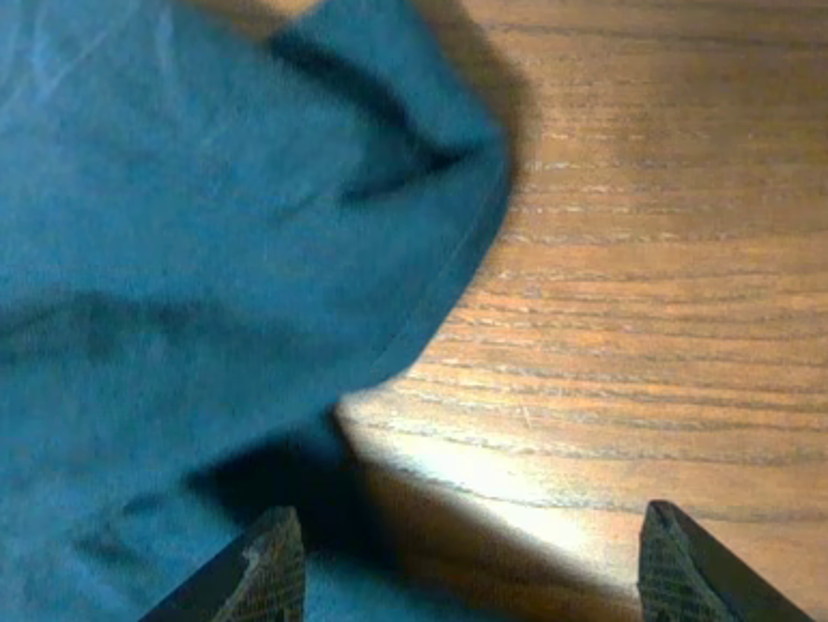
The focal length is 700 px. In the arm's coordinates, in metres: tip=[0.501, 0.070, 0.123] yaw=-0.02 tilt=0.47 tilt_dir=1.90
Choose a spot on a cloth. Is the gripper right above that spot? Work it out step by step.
Cloth: at (140, 220)
Going straight down, the gripper lands at: (537, 418)
Gap right in the picture ≈ -0.138 m
Gap up in the picture ≈ 0.065 m
Picture right, in the arm's axes = (cos(yaw), sin(yaw)) = (cos(-0.02), sin(-0.02)) = (1.000, -0.020)
Picture up, in the arm's axes = (-sin(yaw), cos(yaw)) = (0.020, 1.000)
Move = gap right × picture right + gap up × picture up = -0.138 × (1.000, -0.020) + 0.065 × (0.020, 1.000) = (-0.137, 0.068) m
Target = tip + move = (0.501, 0.070) + (-0.137, 0.068) = (0.364, 0.138) m
Length of the move = √((-0.137)² + 0.068²) = 0.153 m
Lined up (within 0.02 m)? 0.153 ≥ 0.02, so no
